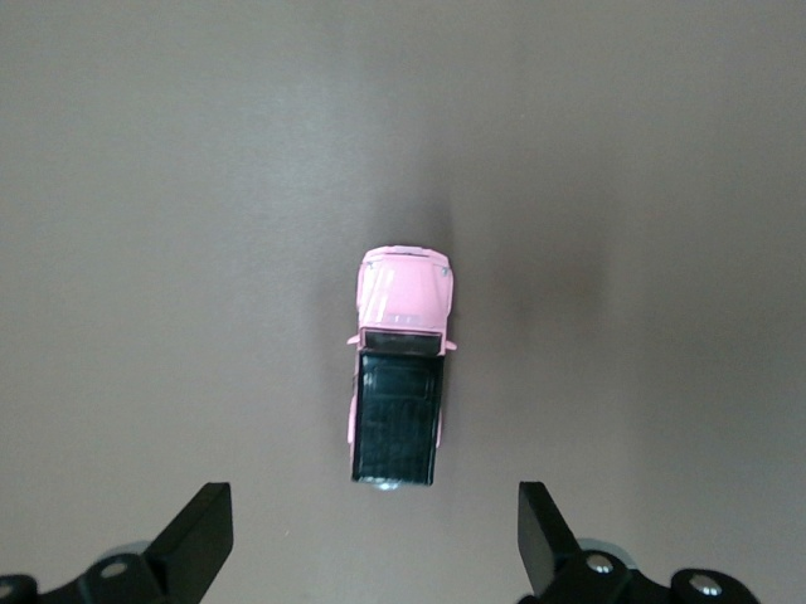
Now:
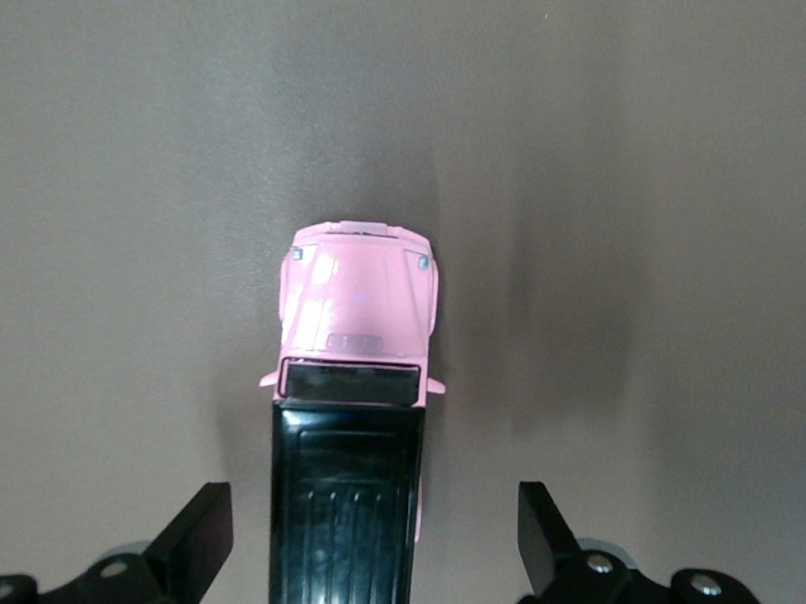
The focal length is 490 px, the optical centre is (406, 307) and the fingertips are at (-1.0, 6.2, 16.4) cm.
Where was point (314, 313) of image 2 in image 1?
[379, 301]
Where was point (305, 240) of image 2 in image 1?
[373, 258]
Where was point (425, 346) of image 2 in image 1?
[444, 322]
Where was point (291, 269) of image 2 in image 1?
[365, 275]
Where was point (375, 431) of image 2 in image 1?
[415, 368]
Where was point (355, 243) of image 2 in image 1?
[403, 260]
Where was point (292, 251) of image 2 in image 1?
[366, 263]
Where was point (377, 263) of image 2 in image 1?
[416, 272]
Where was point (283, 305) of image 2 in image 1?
[361, 296]
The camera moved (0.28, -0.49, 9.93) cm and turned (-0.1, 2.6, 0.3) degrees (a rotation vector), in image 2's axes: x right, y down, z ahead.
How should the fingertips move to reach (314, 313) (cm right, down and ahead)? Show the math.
Same point in image 1: (379, 301)
Lens distortion: small
Corrected for the turn = (379, 301) rotated by (0.1, -2.6, -0.3) degrees = (357, 300)
Parallax in x = 357 - 314 = 43 px
Pixels from centre = 357 - 406 = -49 px
Depth = (focal length · move right - pixels from centre · move ahead) / parallax = (490 · 0.28 - (-49) · 9.93) / 43 = (137.2 - (-486.57)) / 43 = 623.77 / 43 = 14.5 cm
Right of the camera = (x - centre x) · depth / focal length = (314 - 406) · 14.5 / 490 = -2.7 cm
Down from the camera = (y - centre y) · depth / focal length = (313 - 307) · 14.5 / 490 = 0.2 cm
From the fingertips = (right, down, depth) - fingertips = (-2.7, 0.2, 14.5) - (-1.0, 6.2, 16.4) = (-1.7, -6.0, -1.9) cm
Between the fingers? no
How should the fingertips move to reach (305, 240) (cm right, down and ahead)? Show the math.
Same point in image 1: (373, 258)
Lens distortion: small
Corrected for the turn = (373, 258) rotated by (0.1, -2.6, -0.3) degrees = (350, 257)
Parallax in x = 350 - 305 = 45 px
Pixels from centre = 350 - 406 = -56 px
Depth = (focal length · move right - pixels from centre · move ahead) / parallax = (490 · 0.28 - (-56) · 9.93) / 45 = (137.2 - (-556.08)) / 45 = 693.28 / 45 = 15.4 cm
Right of the camera = (x - centre x) · depth / focal length = (305 - 406) · 15.4 / 490 = -3.2 cm
Down from the camera = (y - centre y) · depth / focal length = (240 - 307) · 15.4 / 490 = -2.1 cm
From the fingertips = (right, down, depth) - fingertips = (-3.2, -2.1, 15.4) - (-1.0, 6.2, 16.4) = (-2.2, -8.3, -1.0) cm
Between the fingers? no
